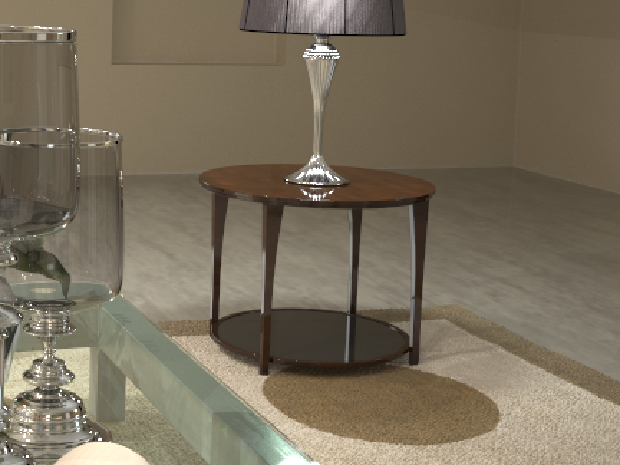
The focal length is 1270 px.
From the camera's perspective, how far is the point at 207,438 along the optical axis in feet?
18.4

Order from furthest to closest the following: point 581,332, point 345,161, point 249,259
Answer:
1. point 345,161
2. point 249,259
3. point 581,332

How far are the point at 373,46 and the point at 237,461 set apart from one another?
283 centimetres

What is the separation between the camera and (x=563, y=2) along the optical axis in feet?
24.3

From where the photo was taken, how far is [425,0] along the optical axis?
7507mm

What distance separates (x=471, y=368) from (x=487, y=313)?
0.71 m

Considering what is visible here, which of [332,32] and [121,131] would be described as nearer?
[332,32]

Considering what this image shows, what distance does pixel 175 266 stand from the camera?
4.80m

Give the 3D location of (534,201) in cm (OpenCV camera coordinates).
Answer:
(114, -17, 670)

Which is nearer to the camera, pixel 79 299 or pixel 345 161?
pixel 79 299

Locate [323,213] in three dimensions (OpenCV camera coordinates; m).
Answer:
(0.06, -0.09, 6.07)

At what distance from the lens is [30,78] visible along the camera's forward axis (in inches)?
65.0

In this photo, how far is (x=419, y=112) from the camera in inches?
300

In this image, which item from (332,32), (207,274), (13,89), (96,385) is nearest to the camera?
(13,89)

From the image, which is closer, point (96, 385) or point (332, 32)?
point (332, 32)

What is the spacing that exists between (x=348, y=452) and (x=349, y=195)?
0.76 m

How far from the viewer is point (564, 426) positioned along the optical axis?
3.27 m

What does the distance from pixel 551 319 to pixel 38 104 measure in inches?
116

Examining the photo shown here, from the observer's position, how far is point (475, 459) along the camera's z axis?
9.84 ft

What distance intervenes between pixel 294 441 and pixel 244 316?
36.9 inches

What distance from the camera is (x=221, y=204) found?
3.77 meters

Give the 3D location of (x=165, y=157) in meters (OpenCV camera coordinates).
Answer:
(-0.80, -0.41, 7.01)

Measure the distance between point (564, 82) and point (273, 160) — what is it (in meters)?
1.73
